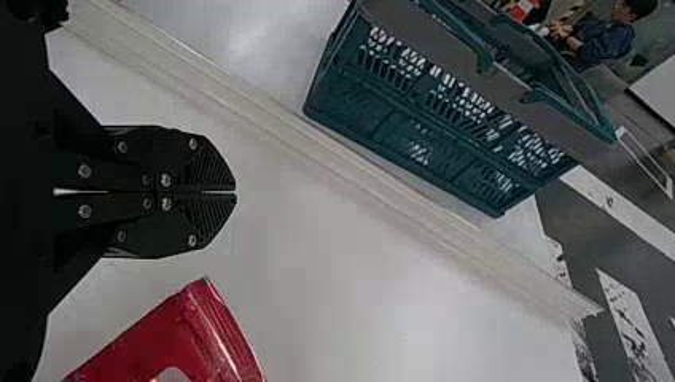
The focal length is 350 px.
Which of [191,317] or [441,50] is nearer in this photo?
[191,317]

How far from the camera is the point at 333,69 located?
1.107 ft

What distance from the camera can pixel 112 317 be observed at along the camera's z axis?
192mm

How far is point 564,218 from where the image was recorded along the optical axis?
2414 mm

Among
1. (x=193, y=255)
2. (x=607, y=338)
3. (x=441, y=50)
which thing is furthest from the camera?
(x=607, y=338)

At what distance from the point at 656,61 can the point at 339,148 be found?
8.873m

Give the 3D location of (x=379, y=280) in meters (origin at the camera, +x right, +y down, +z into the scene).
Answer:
(0.032, 0.080, 0.303)

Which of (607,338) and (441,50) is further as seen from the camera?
(607,338)

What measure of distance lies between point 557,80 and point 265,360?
1.584 feet

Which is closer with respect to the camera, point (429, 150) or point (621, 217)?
point (429, 150)

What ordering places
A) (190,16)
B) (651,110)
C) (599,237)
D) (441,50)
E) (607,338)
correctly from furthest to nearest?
(651,110), (599,237), (607,338), (190,16), (441,50)

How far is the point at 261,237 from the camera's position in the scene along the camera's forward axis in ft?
0.881

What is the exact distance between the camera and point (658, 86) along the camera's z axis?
21.554 ft

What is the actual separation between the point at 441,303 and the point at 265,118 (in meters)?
0.238

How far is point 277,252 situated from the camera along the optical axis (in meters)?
0.268

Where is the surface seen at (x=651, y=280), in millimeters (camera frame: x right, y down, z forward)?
(2320, 688, 2577)

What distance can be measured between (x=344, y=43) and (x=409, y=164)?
160 mm

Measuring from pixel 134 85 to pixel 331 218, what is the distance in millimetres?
202

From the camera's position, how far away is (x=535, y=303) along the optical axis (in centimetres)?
39.5

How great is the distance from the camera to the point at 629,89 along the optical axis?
271.05 inches

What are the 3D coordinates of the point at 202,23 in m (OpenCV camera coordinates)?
(-0.151, -0.180, 0.371)

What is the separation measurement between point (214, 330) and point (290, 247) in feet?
0.405

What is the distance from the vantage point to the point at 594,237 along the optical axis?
2.501 meters
